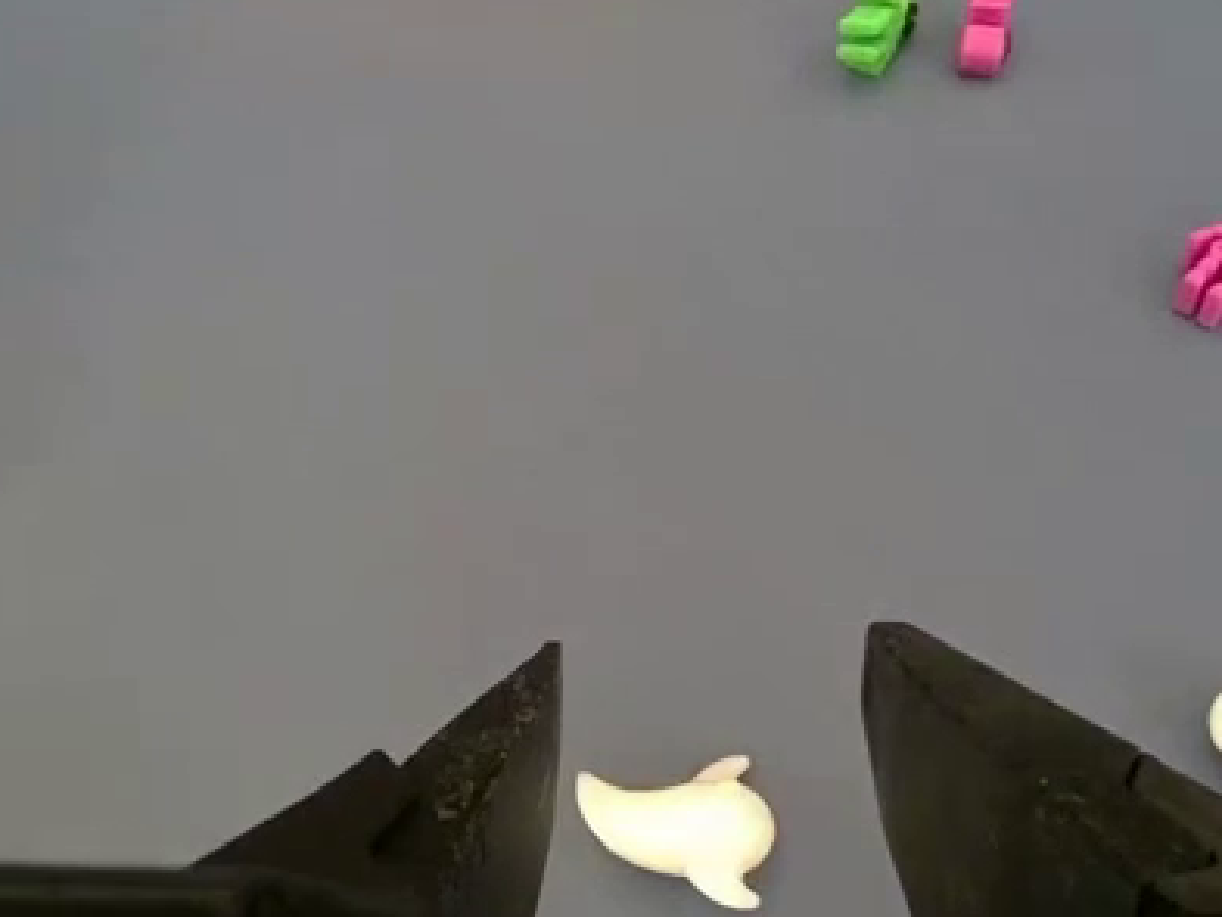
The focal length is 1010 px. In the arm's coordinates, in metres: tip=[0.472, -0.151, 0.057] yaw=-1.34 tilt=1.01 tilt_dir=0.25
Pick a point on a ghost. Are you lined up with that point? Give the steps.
Ghost: pixel (679, 831)
Where the gripper would land if lowered straight down: (674, 831)
Offset right in the picture ≈ 0.000 m
Offset up in the picture ≈ 0.000 m
Picture right, in the arm's axes = (cos(yaw), sin(yaw)) = (cos(-1.34), sin(-1.34)) = (0.229, -0.973)
Picture up, in the arm's axes = (-sin(yaw), cos(yaw)) = (0.973, 0.229)
Move = offset right × picture right + offset up × picture up = 0.000 × (0.229, -0.973) + 0.000 × (0.973, 0.229) = (0.000, 0.000) m
Target = tip + move = (0.472, -0.151) + (0.000, 0.000) = (0.472, -0.151) m
Length of the move = √(0.000² + 0.000²) = 0.000 m
Lined up (within 0.02 m)? 0.000 < 0.02, so yes
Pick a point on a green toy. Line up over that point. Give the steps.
Green toy: pixel (875, 29)
Where the gripper would land if lowered straight down: (674, 831)
Offset right in the picture ≈ 0.059 m
Offset up in the picture ≈ 0.197 m
Picture right, in the arm's axes = (cos(yaw), sin(yaw)) = (cos(-1.34), sin(-1.34)) = (0.229, -0.973)
Picture up, in the arm's axes = (-sin(yaw), cos(yaw)) = (0.973, 0.229)
Move = offset right × picture right + offset up × picture up = 0.059 × (0.229, -0.973) + 0.197 × (0.973, 0.229) = (0.205, -0.012) m
Target = tip + move = (0.472, -0.151) + (0.205, -0.012) = (0.677, -0.163) m
Length of the move = √(0.205² + (-0.012)²) = 0.205 m
Already lined up (within 0.02 m)? 0.205 ≥ 0.02, so no
